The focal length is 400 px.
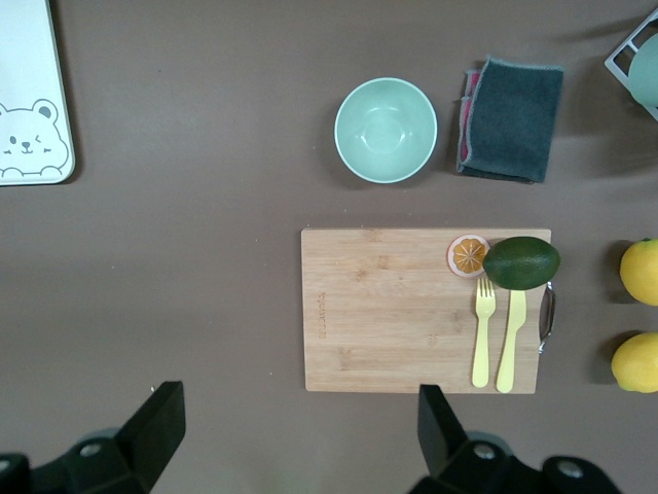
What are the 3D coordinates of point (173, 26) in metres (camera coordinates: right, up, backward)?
(-0.205, 0.289, -0.512)

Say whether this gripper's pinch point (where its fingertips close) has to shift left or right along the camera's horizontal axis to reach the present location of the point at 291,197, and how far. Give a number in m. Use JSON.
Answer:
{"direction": "left", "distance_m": 0.044}

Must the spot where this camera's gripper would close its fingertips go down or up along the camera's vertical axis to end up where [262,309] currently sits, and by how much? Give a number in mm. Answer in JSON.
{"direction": "down", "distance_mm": 28}

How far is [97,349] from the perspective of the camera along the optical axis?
23.73 inches

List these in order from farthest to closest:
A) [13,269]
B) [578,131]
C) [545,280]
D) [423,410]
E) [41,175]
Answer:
[13,269], [41,175], [578,131], [545,280], [423,410]

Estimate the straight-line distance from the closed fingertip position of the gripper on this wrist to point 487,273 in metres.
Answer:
0.396

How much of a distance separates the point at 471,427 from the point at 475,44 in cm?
53.1

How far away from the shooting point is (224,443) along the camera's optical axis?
0.620 m

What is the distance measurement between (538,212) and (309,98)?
0.337 m

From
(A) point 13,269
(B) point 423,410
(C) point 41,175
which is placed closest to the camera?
(B) point 423,410

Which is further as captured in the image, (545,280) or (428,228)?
(428,228)

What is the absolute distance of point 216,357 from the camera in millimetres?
594

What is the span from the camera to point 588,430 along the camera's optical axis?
1.904 ft

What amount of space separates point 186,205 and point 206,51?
203mm

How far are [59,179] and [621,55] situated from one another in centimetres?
74.9

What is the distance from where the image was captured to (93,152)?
1.799ft

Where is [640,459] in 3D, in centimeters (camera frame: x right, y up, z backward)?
(45.6, -31.1, -58.4)

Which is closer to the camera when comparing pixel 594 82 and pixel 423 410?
pixel 423 410

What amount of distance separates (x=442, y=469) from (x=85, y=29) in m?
0.645

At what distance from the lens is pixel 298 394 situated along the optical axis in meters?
0.597

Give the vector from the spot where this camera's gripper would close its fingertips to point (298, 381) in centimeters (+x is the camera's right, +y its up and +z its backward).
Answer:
(-3.8, -13.8, -42.9)

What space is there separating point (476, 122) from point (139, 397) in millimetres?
627

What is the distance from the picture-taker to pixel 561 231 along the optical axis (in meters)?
0.529

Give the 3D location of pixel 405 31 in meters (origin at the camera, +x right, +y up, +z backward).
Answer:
(0.093, 0.273, -0.496)

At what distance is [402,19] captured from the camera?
494mm

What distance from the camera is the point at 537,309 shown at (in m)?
0.538

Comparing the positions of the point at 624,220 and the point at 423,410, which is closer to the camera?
the point at 423,410
